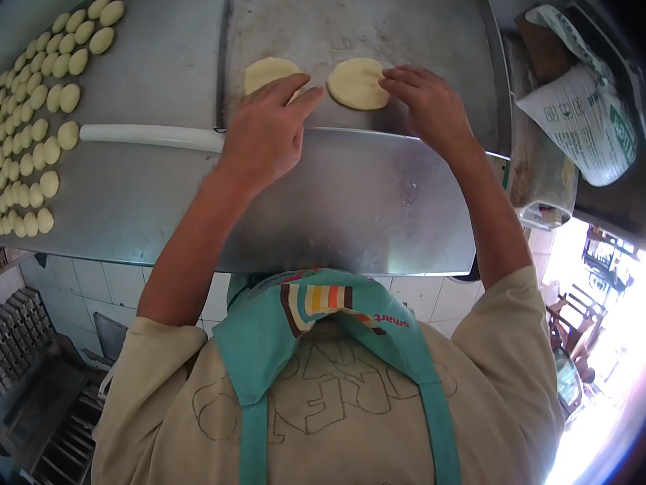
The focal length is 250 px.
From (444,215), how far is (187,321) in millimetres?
434

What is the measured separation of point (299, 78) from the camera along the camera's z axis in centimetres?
24.5

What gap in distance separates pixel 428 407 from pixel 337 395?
0.274 feet

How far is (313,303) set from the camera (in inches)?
12.12

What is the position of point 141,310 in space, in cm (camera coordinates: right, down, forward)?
(-21.0, 8.2, 22.7)

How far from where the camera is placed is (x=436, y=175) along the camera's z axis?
1.260 feet

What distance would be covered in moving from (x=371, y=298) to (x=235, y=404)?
0.665 feet

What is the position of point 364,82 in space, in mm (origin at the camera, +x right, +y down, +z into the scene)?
(69, -240, 316)

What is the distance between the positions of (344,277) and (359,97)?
0.26 meters

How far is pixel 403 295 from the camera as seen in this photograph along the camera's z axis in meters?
1.63

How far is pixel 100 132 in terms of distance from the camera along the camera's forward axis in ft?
0.89

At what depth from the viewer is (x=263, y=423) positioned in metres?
0.15

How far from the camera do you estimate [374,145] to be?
358 millimetres

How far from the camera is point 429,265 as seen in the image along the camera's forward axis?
44.2 cm

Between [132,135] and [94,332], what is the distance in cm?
240.2

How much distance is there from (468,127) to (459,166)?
0.06 metres

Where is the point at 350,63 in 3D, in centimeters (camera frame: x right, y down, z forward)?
(4.9, -27.0, 30.5)

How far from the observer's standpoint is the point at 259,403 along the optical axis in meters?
0.17
